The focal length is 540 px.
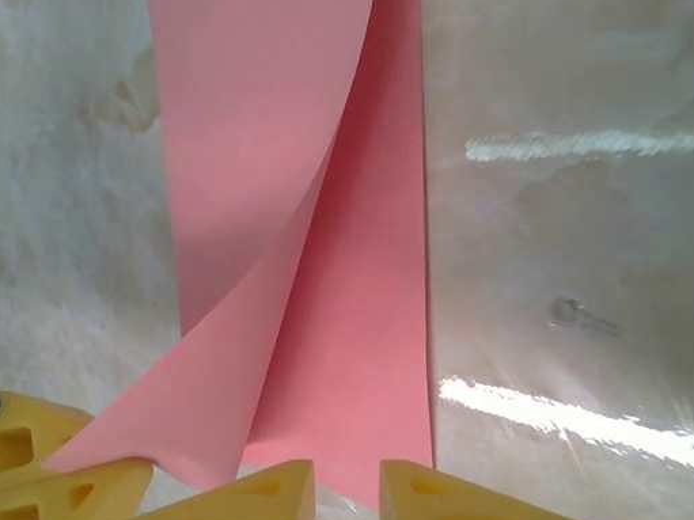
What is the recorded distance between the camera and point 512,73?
0.11m

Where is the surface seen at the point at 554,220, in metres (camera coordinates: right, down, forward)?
(0.042, -0.008, 0.107)

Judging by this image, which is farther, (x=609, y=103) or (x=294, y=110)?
(x=294, y=110)

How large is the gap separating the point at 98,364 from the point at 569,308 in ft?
0.81

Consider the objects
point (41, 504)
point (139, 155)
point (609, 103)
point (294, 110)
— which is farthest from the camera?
point (139, 155)

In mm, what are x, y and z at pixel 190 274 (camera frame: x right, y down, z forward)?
(-58, 6, 198)

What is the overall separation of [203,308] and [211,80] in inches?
3.18

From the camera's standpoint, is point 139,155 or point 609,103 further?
point 139,155

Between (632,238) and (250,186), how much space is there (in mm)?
108

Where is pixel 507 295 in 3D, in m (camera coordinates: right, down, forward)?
(0.035, 0.008, 0.117)

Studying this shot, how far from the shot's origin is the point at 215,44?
0.532ft

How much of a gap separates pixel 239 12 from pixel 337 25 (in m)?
0.04

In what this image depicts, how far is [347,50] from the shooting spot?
13.2 cm

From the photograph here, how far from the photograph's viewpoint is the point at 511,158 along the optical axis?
0.362 feet

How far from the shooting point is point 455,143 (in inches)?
4.64

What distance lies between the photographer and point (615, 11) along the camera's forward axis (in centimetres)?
9.3

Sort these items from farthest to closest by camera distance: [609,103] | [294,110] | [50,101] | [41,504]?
[50,101] > [294,110] > [41,504] > [609,103]

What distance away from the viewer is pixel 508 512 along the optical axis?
0.225ft

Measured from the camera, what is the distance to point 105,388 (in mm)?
278

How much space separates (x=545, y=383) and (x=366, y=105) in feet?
0.25

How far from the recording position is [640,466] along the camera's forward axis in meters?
0.10

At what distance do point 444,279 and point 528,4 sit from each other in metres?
0.06

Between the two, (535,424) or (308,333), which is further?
(308,333)
